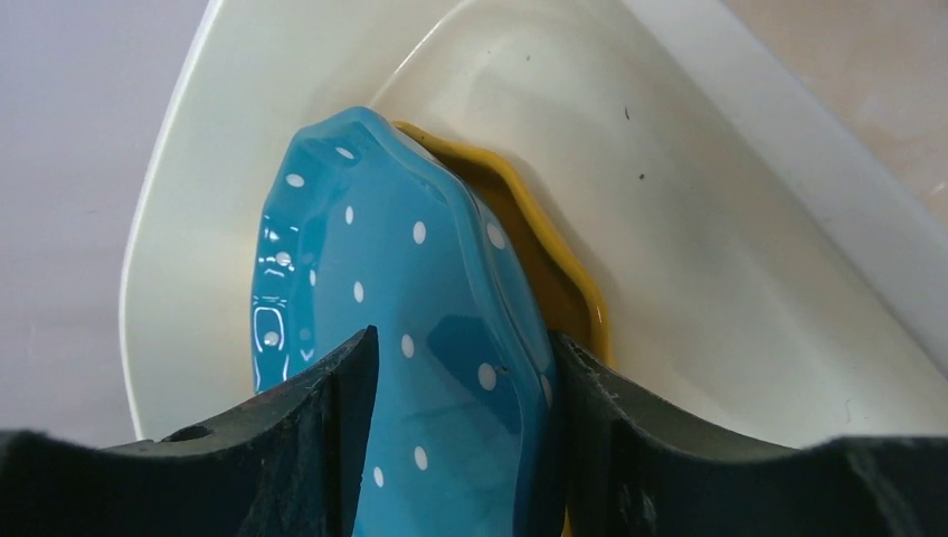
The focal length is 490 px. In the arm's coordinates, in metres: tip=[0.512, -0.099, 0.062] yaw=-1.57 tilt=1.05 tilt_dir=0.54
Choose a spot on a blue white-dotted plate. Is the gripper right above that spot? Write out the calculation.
Blue white-dotted plate: pixel (380, 291)
Going straight down, the gripper lands at: (461, 338)
Offset right in the image ≈ -0.038 m
Offset up in the image ≈ 0.013 m
Image right, in the arm's axes = (cos(yaw), sin(yaw)) = (cos(-1.57), sin(-1.57)) = (0.001, -1.000)
Image up, in the arm's axes = (-sin(yaw), cos(yaw)) = (1.000, 0.001)
Move = offset right × image right + offset up × image up = -0.038 × (0.001, -1.000) + 0.013 × (1.000, 0.001) = (0.013, 0.038) m
Target = tip + move = (0.512, -0.099) + (0.013, 0.038) = (0.525, -0.061) m
Length of the move = √(0.013² + 0.038²) = 0.040 m
Lined up (within 0.02 m)? 0.040 ≥ 0.02, so no
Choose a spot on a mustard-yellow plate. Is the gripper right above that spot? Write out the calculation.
Mustard-yellow plate: pixel (559, 291)
Going straight down, the gripper lands at: (461, 338)
Offset right in the image ≈ 0.019 m
Offset up in the image ≈ 0.015 m
Image right, in the arm's axes = (cos(yaw), sin(yaw)) = (cos(-1.57), sin(-1.57)) = (0.001, -1.000)
Image up, in the arm's axes = (-sin(yaw), cos(yaw)) = (1.000, 0.001)
Move = offset right × image right + offset up × image up = 0.019 × (0.001, -1.000) + 0.015 × (1.000, 0.001) = (0.015, -0.019) m
Target = tip + move = (0.512, -0.099) + (0.015, -0.019) = (0.527, -0.118) m
Length of the move = √(0.015² + (-0.019)²) = 0.024 m
Lined up (within 0.02 m)? 0.024 ≥ 0.02, so no
